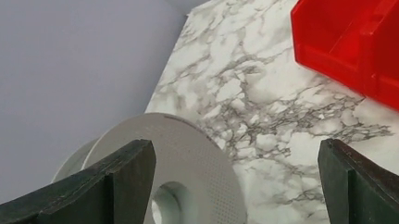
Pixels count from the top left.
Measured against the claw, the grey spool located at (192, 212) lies left.
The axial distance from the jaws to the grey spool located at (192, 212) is 76 millimetres.
